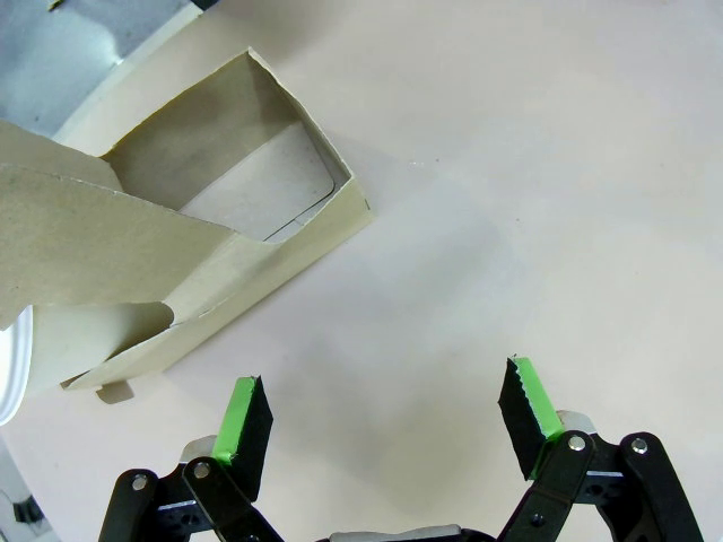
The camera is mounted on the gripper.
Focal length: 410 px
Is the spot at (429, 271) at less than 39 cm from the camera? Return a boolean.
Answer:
True
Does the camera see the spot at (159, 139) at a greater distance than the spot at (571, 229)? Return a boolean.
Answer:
False
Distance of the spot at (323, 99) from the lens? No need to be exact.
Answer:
It's about 25 cm away.
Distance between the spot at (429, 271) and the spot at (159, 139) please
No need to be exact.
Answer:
approx 17 cm
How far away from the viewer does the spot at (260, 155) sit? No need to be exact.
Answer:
The depth is 25 cm.
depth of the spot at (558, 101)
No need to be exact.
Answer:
Somewhere near 23 cm.
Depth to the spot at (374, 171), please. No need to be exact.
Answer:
Close to 24 cm.
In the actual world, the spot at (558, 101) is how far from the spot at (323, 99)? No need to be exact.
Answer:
Close to 15 cm.
